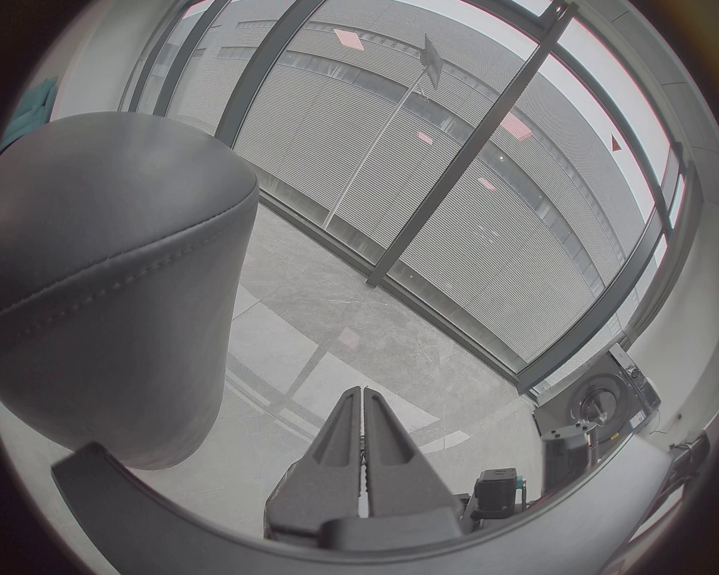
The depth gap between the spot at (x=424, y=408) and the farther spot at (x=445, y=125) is 13.5 centimetres.
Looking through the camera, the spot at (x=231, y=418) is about 32.0 centimetres away.
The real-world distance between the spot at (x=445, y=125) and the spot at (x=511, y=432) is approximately 168.1 centimetres.
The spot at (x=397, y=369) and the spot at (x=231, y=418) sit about 57.9 centimetres from each other.
